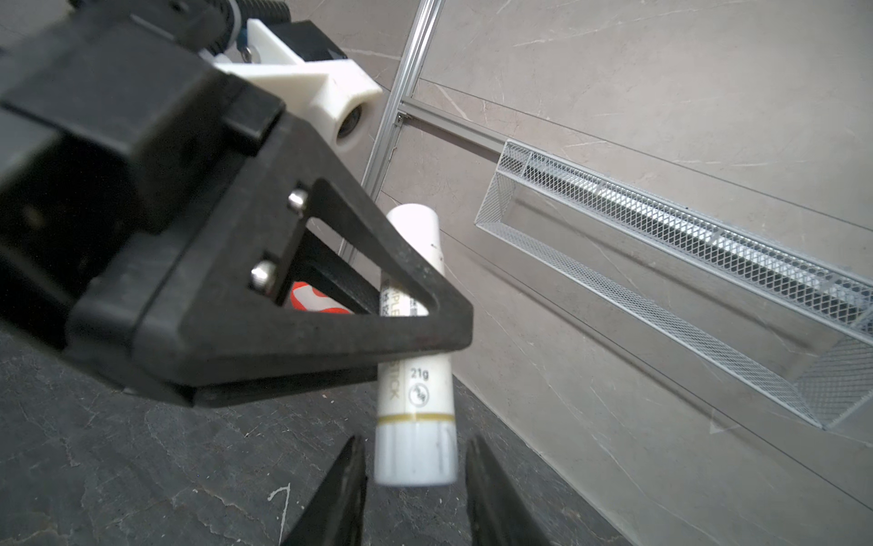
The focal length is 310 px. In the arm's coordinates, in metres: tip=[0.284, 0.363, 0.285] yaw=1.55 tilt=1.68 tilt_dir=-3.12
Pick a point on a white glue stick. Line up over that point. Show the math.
White glue stick: pixel (416, 392)
Spot straight below the gripper: (413, 448)
Error right in the picture ≈ -0.007 m
Error up in the picture ≈ 0.001 m
Picture right, in the arm's axes = (cos(yaw), sin(yaw)) = (cos(1.55), sin(1.55)) = (0.021, 1.000)
Picture up, in the arm's axes = (-sin(yaw), cos(yaw)) = (-1.000, 0.021)
Move = error right × picture right + error up × picture up = -0.007 × (0.021, 1.000) + 0.001 × (-1.000, 0.021) = (-0.001, -0.007) m
Goal = tip + move = (0.284, 0.363) + (-0.001, -0.007) = (0.283, 0.356) m
Length of the move = √((-0.001)² + (-0.007)²) = 0.007 m
Lined up already (within 0.02 m)? 0.007 < 0.02, so yes
